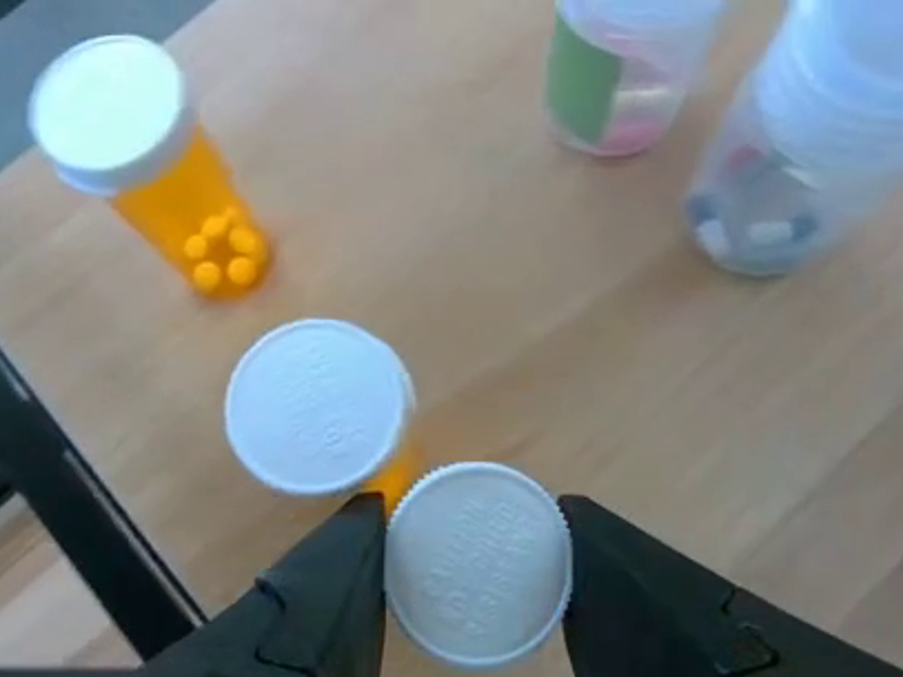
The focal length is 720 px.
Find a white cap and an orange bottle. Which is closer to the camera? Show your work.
White cap: pixel (480, 531), depth ~ 9.3 cm
Orange bottle: pixel (125, 143), depth ~ 11.5 cm
Depths: 9.3 < 11.5
Closer to the camera: white cap
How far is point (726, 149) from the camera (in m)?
0.143
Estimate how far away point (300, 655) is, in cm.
6.0
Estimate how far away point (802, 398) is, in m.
0.158
